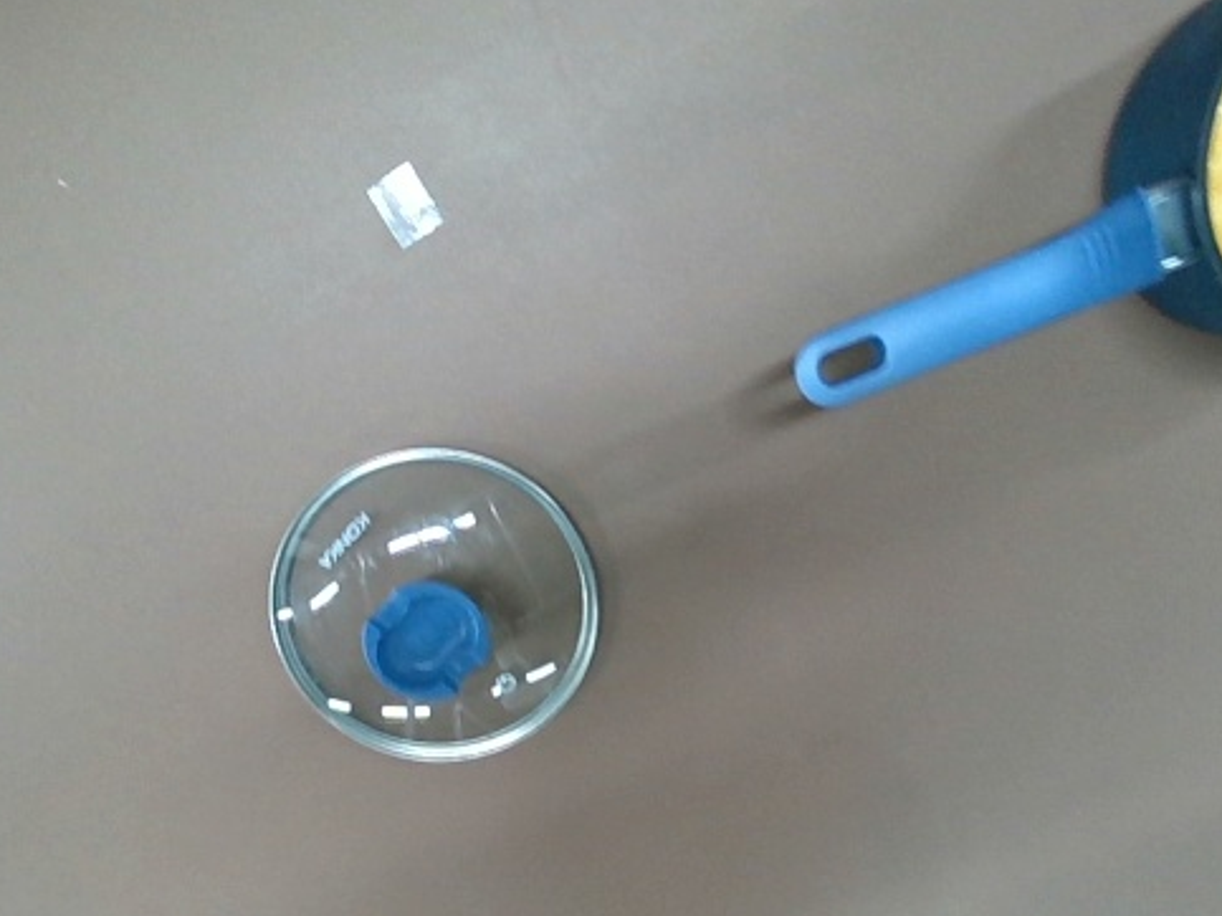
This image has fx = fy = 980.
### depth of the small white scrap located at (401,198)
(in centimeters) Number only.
45.8

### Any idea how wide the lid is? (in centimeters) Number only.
16.9

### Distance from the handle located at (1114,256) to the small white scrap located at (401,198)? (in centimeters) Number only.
30.9

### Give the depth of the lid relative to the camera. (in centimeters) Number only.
46.3

